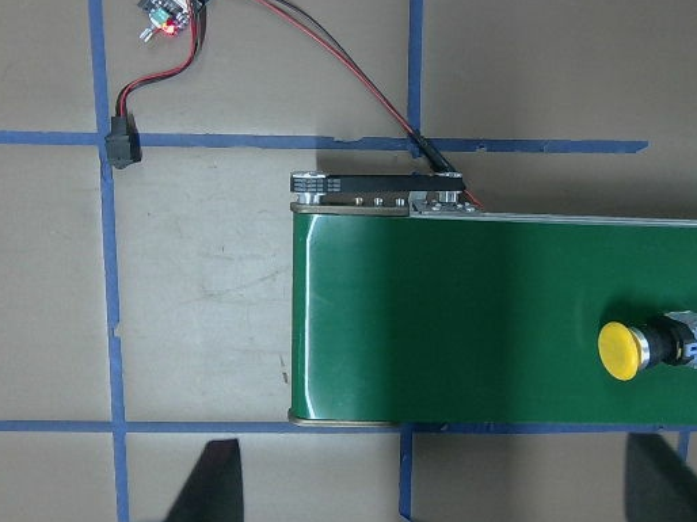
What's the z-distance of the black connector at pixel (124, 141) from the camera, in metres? 0.469 metres
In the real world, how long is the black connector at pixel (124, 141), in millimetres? 38 millimetres
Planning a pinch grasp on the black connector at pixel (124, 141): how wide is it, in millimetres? 24 millimetres
